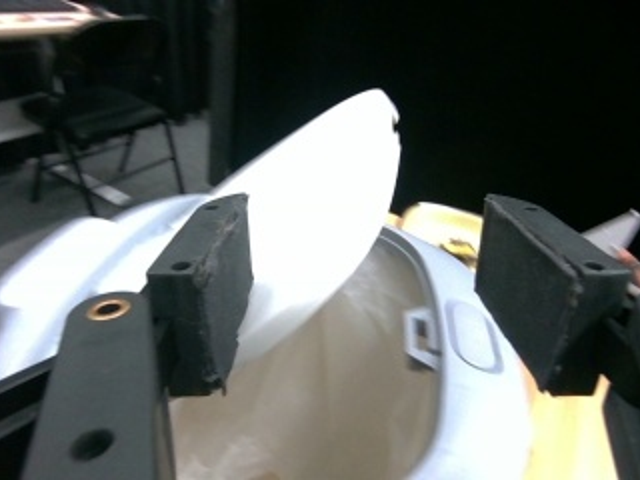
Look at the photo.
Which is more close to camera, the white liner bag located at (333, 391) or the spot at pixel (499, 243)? the spot at pixel (499, 243)
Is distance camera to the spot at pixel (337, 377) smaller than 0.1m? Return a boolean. false
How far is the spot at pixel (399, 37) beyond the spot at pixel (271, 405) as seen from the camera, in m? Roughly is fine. 0.91m
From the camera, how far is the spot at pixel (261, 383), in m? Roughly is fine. 0.31m
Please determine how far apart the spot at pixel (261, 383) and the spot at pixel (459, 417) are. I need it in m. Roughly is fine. 0.19m
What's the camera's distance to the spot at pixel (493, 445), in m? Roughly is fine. 0.15m
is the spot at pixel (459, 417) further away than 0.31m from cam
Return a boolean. false
